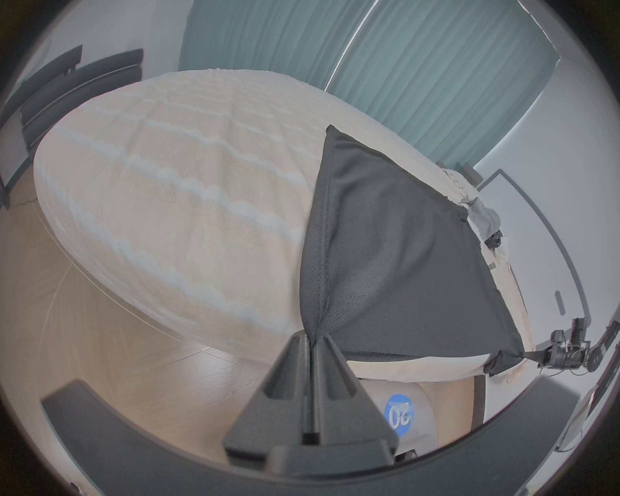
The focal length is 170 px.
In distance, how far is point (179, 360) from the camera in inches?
13.43

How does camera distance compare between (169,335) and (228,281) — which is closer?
(228,281)

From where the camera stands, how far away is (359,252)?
16.6cm

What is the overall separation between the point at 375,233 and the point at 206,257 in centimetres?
17.0

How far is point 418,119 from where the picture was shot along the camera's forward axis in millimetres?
1122

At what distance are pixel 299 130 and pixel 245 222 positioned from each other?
0.246 m

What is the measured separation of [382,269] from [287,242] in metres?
0.103

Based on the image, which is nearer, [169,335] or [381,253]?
[381,253]

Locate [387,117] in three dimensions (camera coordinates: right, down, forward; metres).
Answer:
(0.699, -1.182, 1.185)

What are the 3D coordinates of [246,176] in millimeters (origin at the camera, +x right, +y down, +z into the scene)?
(-64, -74, 158)

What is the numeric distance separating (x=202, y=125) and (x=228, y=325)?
248mm

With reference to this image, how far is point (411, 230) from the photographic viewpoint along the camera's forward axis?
8.91 inches

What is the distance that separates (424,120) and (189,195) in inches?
74.66

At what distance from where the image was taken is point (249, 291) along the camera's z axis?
0.112 m

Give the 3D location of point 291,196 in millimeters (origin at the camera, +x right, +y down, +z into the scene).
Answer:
(-19, -53, 169)

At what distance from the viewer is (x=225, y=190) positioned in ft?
0.452

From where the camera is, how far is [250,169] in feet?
0.544

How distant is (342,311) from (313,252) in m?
0.054

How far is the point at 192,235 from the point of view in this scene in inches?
4.31

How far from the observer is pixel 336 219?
0.175 meters

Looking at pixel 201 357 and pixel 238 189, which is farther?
pixel 201 357

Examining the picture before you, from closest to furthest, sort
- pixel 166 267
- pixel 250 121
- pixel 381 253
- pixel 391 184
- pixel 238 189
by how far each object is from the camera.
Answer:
pixel 166 267, pixel 238 189, pixel 381 253, pixel 250 121, pixel 391 184

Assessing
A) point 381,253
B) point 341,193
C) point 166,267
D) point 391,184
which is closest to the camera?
point 166,267
